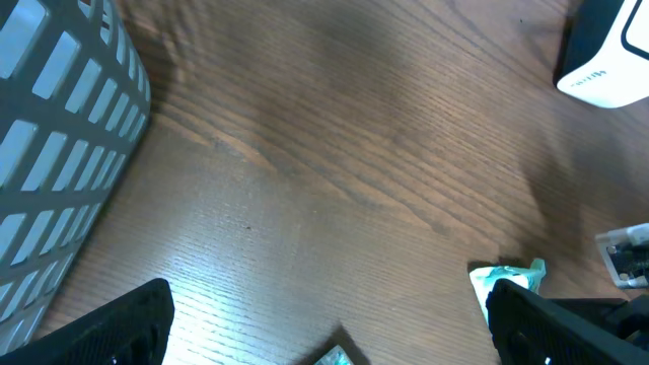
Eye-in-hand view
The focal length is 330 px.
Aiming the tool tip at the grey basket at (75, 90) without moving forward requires 10.2 centimetres to the left and 4.7 centimetres up.
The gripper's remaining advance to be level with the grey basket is 6.6 centimetres.
